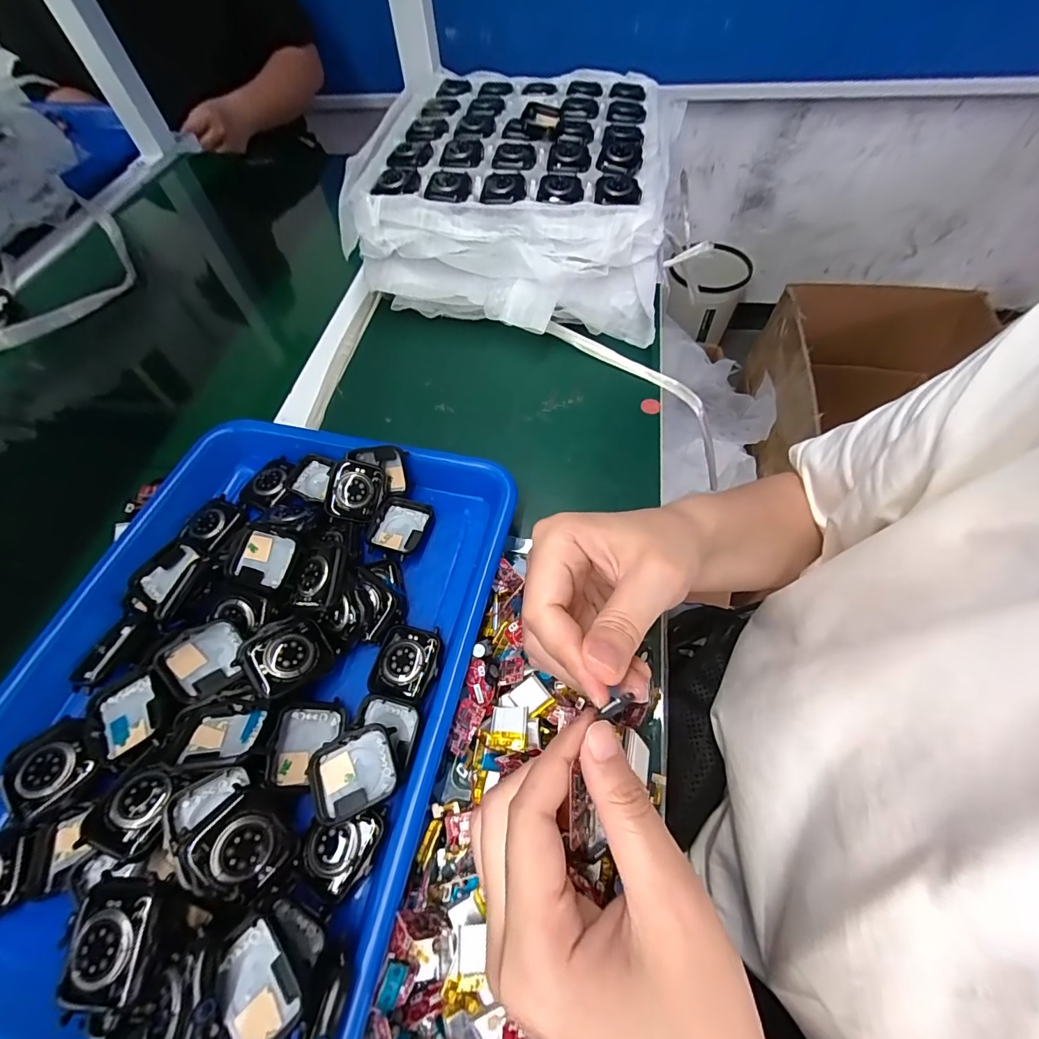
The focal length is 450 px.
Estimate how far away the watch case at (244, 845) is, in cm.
20.2
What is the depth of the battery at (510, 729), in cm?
23.0
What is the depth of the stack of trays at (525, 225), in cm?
45.0
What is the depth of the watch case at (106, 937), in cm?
18.0
